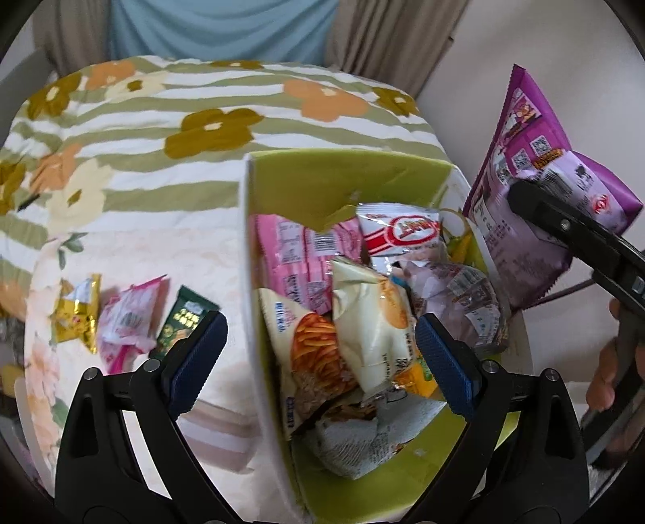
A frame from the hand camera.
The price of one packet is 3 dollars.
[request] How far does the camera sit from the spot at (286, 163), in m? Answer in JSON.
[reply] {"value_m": 0.212}
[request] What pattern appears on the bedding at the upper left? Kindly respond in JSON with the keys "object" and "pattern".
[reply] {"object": "bedding", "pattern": "flowers over stripes"}
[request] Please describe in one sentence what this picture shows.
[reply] Black gripper jaws extend into view above a green-lined box filled with snack packets, with further packets lying beside it, a purple bag held at the right, and a bed with floral, striped bedding behind.
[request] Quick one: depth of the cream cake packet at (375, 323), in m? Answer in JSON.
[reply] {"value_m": 0.167}
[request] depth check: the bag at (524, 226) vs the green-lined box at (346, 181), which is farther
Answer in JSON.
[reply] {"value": "green-lined box"}
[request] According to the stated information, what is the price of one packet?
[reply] 3 dollars
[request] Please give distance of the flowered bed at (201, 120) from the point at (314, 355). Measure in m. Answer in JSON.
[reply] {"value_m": 0.698}
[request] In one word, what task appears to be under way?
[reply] Packing
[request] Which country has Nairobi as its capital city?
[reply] Kenya
